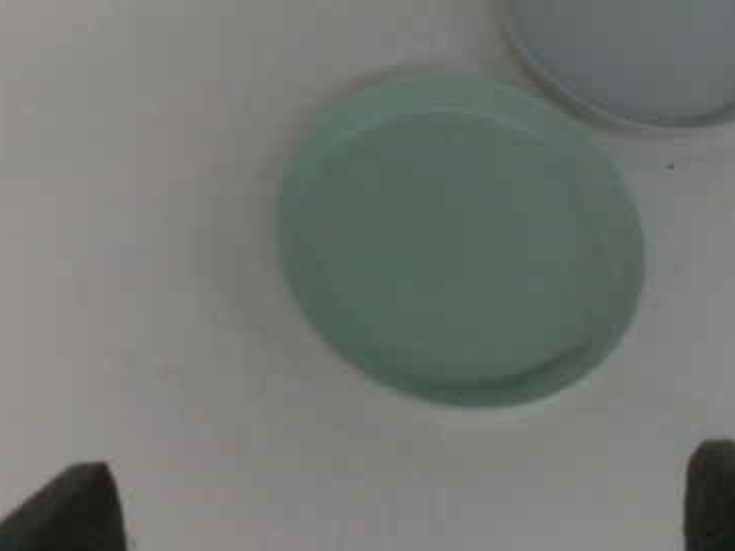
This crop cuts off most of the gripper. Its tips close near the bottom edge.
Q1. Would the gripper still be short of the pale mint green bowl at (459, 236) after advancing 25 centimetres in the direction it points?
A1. Yes

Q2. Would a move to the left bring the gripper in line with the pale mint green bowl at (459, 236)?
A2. No

